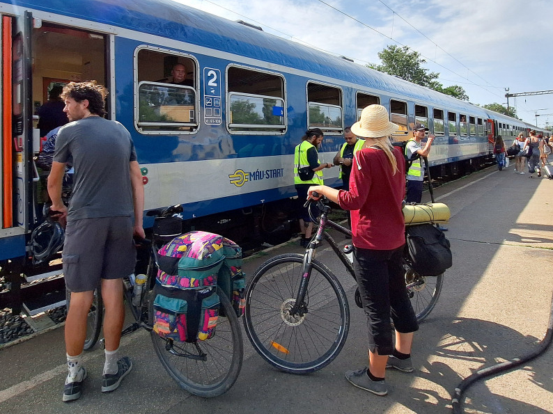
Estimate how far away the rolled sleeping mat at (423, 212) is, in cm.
290.8
